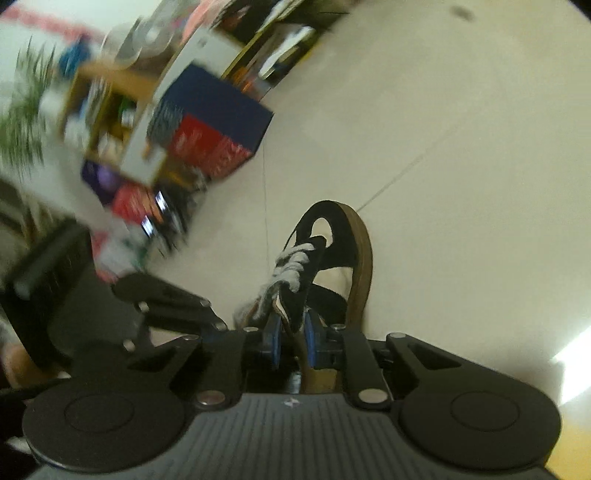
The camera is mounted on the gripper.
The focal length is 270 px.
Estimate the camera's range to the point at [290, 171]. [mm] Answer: 474
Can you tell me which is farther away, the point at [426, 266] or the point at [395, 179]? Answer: point at [395, 179]
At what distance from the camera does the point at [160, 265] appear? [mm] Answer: 1170
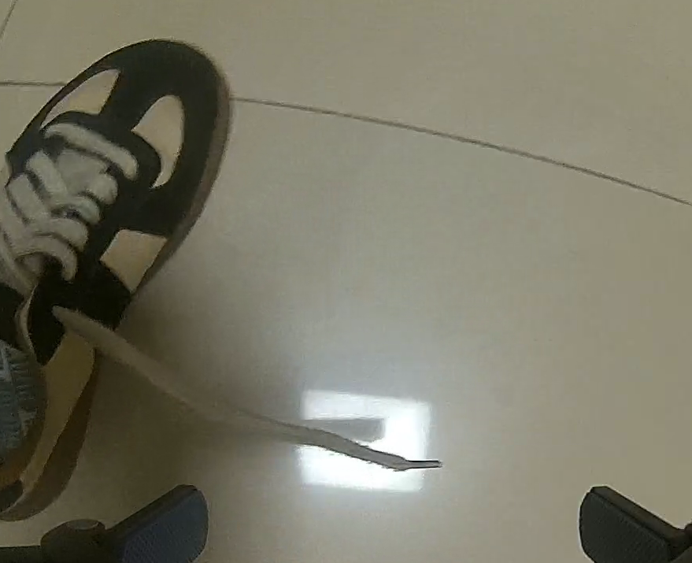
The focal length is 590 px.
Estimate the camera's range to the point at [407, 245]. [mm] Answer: 163
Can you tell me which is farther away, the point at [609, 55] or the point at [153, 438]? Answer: point at [609, 55]
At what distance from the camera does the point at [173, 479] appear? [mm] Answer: 144
